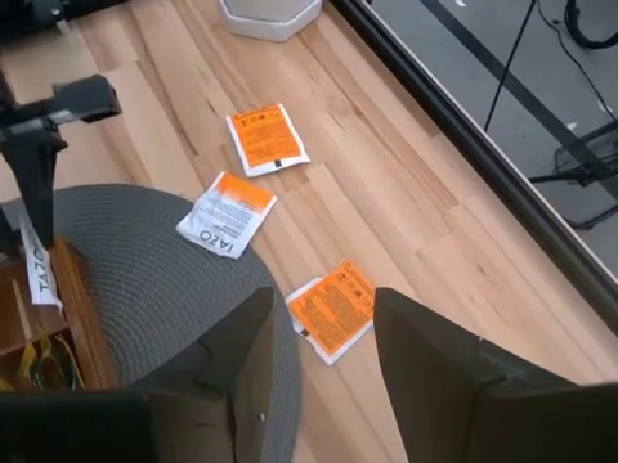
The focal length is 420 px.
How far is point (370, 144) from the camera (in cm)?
43.4
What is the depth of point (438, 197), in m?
0.41
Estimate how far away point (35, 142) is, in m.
0.27
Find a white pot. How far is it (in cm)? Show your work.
Position in the image: (269, 19)
Opposite edges: (224, 20), (310, 20)
Size in the image = 310 − 224 = 86 px
Actual size ≈ 10.1 cm
Distance from the camera = focal length × actual size / size in the image = 420 × 10.1 / 86 = 49.3 cm
